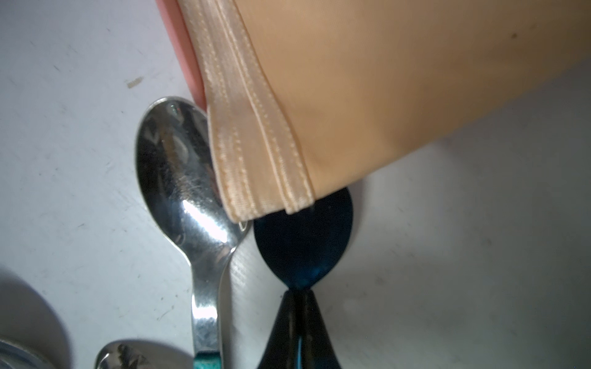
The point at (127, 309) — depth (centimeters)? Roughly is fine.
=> approx. 9 cm
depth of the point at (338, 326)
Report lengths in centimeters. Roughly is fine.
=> approx. 9 cm
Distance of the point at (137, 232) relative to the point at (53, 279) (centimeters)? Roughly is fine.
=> approx. 4 cm
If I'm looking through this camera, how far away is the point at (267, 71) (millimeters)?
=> approx. 69 mm
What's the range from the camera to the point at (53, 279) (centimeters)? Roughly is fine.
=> approx. 9 cm
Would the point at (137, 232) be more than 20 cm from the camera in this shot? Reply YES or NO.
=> NO
